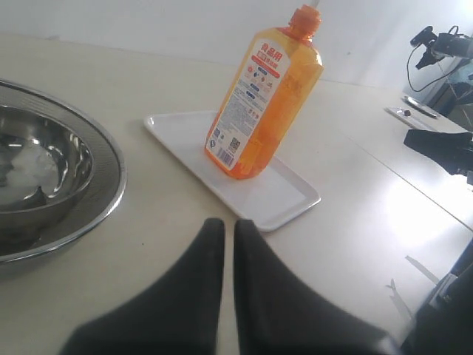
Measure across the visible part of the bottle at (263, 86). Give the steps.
Physical size ~ 8.4 cm
Edges: (237, 71), (299, 108)
Apparent size = sqrt((299 - 237)**2 + (108 - 71)**2) = 72 px
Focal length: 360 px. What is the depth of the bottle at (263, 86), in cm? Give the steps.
Distance = focal length * physical size / apparent size = 360 * 8.4 / 72 = 42.0 cm
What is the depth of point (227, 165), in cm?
47.5
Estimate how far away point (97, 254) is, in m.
0.323
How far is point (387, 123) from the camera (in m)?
1.146
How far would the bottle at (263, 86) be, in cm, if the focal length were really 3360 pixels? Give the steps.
Distance = focal length * physical size / apparent size = 3360 * 8.4 / 72 = 392.0 cm
